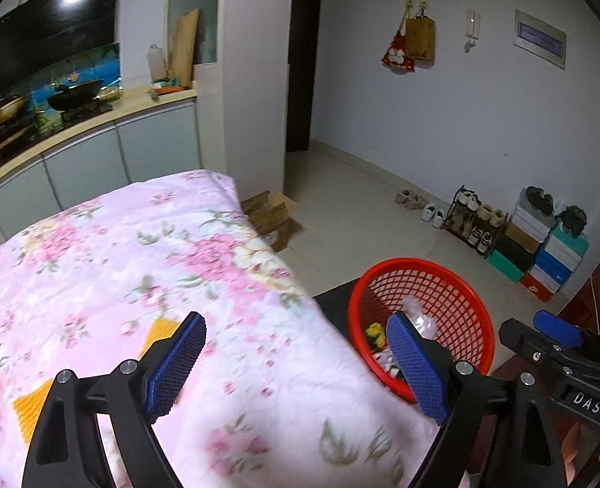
Q: is the spot at pixel (215, 286) nearer to camera compared to the spot at pixel (479, 135)
A: Yep.
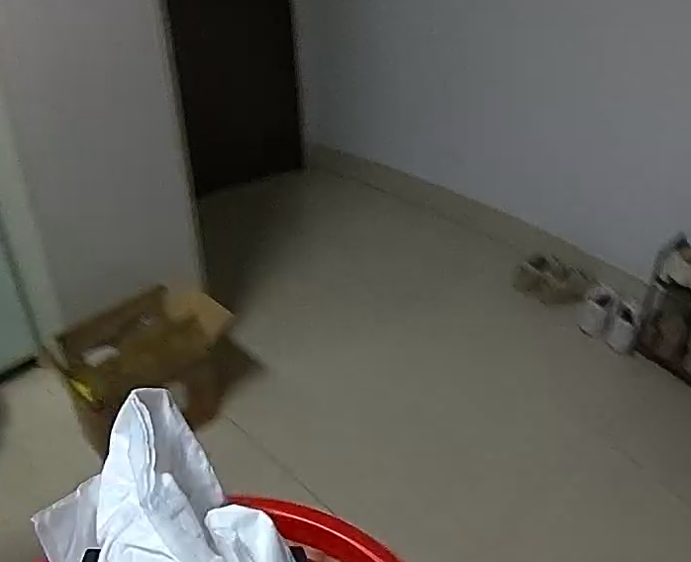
Q: is the spot at pixel (279, 441) nearer to camera compared to the spot at pixel (577, 108)
A: Yep.
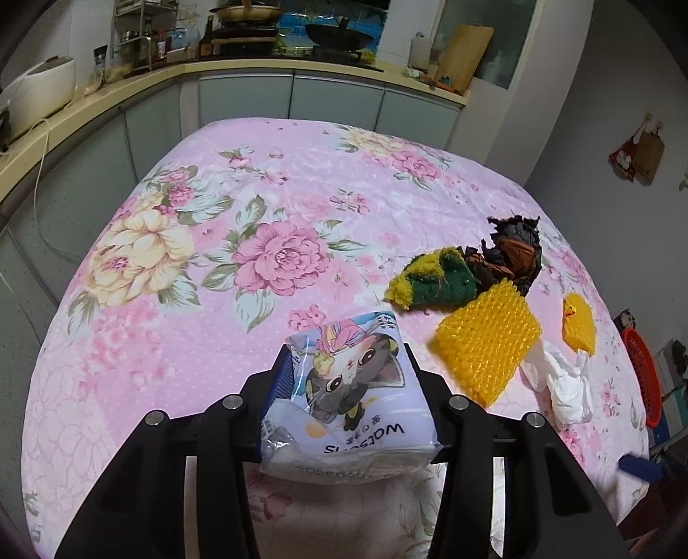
Q: is the spot at pixel (486, 256) nearer to camera compared to the spot at pixel (293, 74)
A: Yep.
